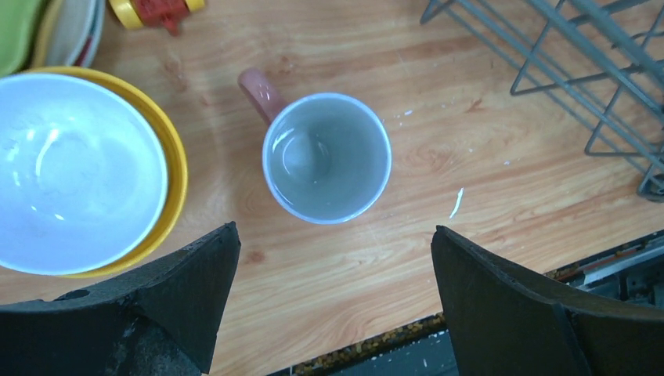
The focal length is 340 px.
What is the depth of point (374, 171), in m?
0.230
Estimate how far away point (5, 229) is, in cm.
18.5
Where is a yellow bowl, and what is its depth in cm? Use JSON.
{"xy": [102, 78], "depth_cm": 19.7}
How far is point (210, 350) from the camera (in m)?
0.116
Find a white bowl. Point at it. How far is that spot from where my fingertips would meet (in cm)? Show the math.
Where the fingertips would meet: pixel (335, 230), depth ≈ 14.9 cm
White bowl: pixel (84, 175), depth ≈ 22.3 cm
Forward = object depth - fingertip depth = 22.3 - 14.9 = 7.4 cm
Right of the fingertips ≈ -16.8 cm
Down from the fingertips ≈ -2.8 cm
Straight-line distance = √(forward² + right² + down²) = √(7.4² + (-16.8)² + (-2.8)²) = 18.6 cm
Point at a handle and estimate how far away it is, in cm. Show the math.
Pixel: (259, 90)
Edge pixels: (251, 102), (273, 85)
Span in pixels = √((273 - 251)² + (102 - 85)²) = 28 px
Actual span ≈ 1.8 cm
Distance = focal length · actual span / span in pixels = 340 · 1.8 / 28 = 21.9 cm
